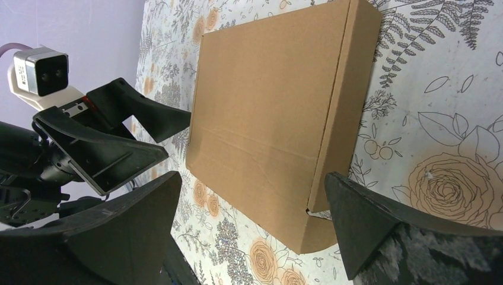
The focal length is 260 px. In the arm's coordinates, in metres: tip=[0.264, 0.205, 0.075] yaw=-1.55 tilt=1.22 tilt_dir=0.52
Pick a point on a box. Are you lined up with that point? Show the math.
Box: pixel (283, 69)
Spot straight below the gripper: (287, 176)
Gap right in the picture ≈ -0.002 m
Gap up in the picture ≈ 0.072 m
Picture right, in the arm's axes = (cos(yaw), sin(yaw)) = (cos(-1.55), sin(-1.55)) = (0.021, -1.000)
Picture up, in the arm's axes = (-sin(yaw), cos(yaw)) = (1.000, 0.021)
Move = gap right × picture right + gap up × picture up = -0.002 × (0.021, -1.000) + 0.072 × (1.000, 0.021) = (0.072, 0.004) m
Target = tip + move = (0.264, 0.205) + (0.072, 0.004) = (0.336, 0.209) m
Length of the move = √(0.072² + 0.004²) = 0.072 m
Lined up (within 0.02 m)? 0.072 ≥ 0.02, so no
